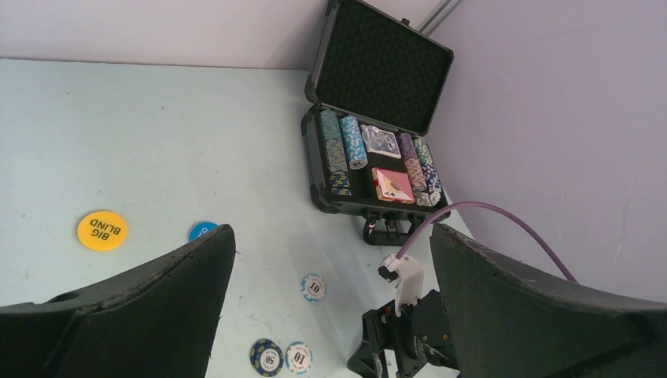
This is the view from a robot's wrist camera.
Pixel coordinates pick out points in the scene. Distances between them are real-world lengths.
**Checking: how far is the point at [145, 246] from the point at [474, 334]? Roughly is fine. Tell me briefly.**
Close to 17 inches.

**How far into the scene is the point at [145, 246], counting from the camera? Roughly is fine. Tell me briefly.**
Roughly 17 inches.

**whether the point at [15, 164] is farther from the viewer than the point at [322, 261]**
Nope

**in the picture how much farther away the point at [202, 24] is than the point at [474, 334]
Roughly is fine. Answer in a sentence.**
My estimate is 17 inches.

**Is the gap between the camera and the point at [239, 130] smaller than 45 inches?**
Yep

